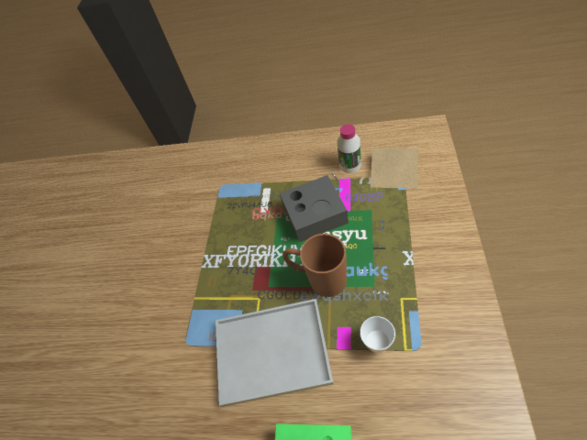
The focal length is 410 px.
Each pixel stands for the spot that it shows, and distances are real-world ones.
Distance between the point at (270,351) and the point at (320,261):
179mm
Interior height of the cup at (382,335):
38mm
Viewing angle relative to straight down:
36°
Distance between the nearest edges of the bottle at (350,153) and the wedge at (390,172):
23mm
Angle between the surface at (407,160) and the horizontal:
13°
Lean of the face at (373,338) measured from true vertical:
89°
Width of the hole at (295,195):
25mm
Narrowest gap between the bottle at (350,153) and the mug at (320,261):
221mm
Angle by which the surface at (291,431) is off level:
0°
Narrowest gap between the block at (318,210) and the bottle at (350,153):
55mm
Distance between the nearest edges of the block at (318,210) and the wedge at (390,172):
76mm
